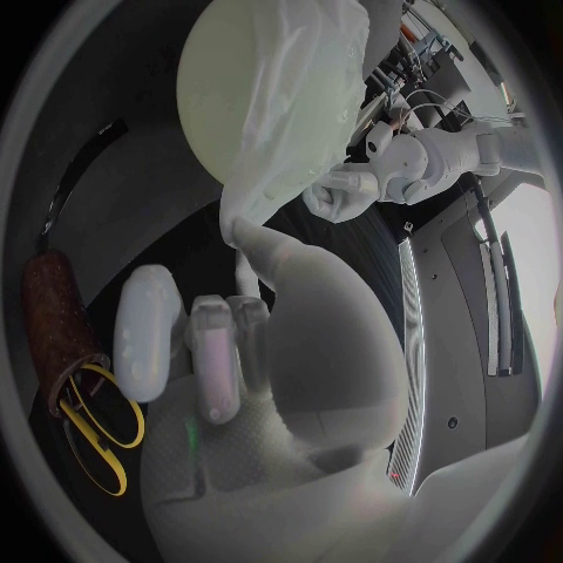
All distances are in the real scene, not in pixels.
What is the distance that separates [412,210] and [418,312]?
4.889 feet

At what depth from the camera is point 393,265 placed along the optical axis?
1.737 metres

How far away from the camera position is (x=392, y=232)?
2282 millimetres

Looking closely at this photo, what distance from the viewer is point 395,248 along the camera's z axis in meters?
2.116

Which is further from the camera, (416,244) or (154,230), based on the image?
(416,244)

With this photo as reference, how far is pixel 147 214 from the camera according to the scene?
7.16 inches

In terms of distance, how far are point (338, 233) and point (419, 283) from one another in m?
1.390

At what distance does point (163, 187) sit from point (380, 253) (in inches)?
76.85

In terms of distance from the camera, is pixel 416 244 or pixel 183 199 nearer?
pixel 183 199

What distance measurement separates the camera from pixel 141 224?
0.182 m

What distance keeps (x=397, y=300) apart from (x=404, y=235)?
1.436m

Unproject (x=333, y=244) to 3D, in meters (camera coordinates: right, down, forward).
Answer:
(0.412, -0.213, 1.092)

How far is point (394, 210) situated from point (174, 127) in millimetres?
3013

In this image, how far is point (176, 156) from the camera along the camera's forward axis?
0.532ft

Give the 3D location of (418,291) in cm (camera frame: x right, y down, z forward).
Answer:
(173.0, 10.2, 147.5)

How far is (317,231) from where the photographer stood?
1.054 meters

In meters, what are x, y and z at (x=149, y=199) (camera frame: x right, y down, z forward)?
(-0.182, -0.093, 0.170)

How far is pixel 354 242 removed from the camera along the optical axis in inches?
50.81

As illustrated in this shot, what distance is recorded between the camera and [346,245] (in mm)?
1185
